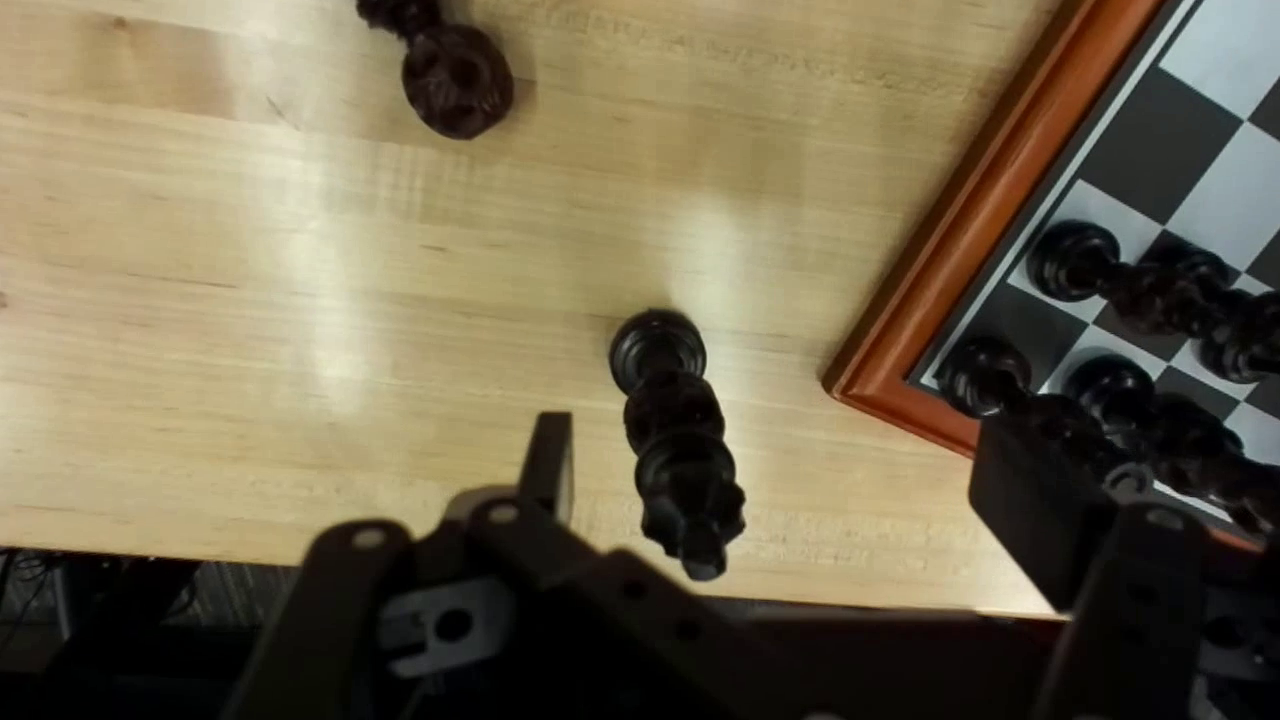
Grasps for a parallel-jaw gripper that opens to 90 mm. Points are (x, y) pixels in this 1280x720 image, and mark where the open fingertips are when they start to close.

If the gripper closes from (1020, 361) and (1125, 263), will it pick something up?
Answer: No

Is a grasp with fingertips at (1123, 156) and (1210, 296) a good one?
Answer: No

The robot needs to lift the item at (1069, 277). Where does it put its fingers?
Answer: [[1082, 330], [1140, 232]]

